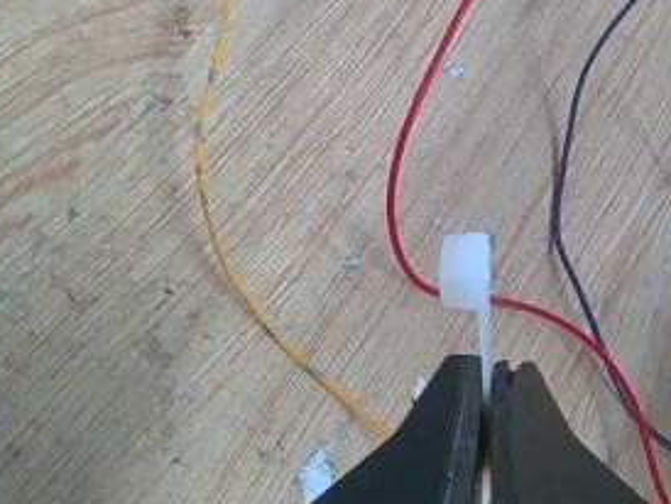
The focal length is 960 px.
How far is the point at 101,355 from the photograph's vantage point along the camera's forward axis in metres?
0.205

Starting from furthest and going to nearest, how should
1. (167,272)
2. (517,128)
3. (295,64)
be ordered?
(517,128)
(295,64)
(167,272)

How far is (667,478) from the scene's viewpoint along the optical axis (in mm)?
244

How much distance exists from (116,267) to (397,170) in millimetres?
75

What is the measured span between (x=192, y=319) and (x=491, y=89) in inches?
4.39

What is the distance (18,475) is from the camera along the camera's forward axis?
0.625 ft

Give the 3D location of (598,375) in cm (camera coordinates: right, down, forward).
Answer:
(7.0, 3.3, 24.8)

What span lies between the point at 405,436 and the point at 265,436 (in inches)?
4.25

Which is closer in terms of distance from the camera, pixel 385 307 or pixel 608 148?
pixel 385 307

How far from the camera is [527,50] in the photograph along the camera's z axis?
28.1cm

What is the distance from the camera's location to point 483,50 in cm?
27.5

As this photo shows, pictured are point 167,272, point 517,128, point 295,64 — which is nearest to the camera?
point 167,272

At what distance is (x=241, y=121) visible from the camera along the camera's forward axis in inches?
9.33

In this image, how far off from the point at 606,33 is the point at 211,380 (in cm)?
17.2

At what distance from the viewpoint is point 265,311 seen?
0.221 meters

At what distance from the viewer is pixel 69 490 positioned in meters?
0.193

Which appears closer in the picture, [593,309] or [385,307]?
[385,307]

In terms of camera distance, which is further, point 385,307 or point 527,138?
point 527,138

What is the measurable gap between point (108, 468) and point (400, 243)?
0.086 m

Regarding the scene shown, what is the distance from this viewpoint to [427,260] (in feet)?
0.794

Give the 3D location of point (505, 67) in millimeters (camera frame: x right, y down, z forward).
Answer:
(50, -54, 275)

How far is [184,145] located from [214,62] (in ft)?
0.080

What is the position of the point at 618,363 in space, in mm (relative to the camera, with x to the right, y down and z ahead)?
(77, 30, 252)
